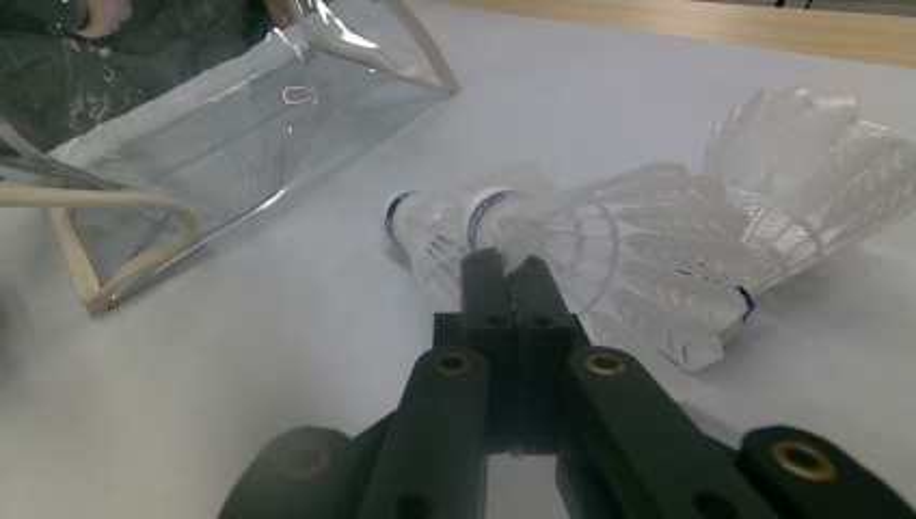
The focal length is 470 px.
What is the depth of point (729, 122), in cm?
15.9
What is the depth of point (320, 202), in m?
0.26
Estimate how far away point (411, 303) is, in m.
0.20
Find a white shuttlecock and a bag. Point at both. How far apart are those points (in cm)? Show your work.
White shuttlecock: pixel (815, 167), depth ≈ 13.4 cm
Bag: pixel (186, 107), depth ≈ 40.3 cm
Offset across the image ≈ 35.2 cm
Depth offset = 40.3 − 13.4 = 26.9 cm
Straight-line distance = √(offset across the image² + depth offset²) = √(35.2² + 26.9²) = 44.3 cm
